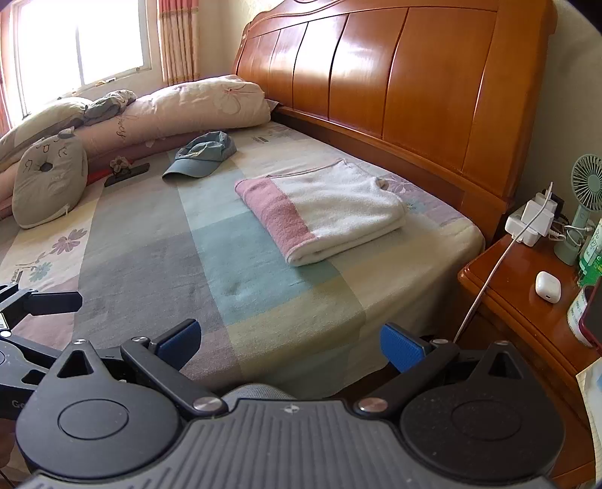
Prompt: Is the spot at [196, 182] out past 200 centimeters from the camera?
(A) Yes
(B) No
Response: (B)

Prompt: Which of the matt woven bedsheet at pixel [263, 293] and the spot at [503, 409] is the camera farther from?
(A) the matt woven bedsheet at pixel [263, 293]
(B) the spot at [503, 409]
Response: (A)

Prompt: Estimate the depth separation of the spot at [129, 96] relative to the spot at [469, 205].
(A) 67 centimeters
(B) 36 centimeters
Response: (B)

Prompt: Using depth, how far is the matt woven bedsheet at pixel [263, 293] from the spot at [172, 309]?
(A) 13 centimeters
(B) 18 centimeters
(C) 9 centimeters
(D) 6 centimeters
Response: (A)

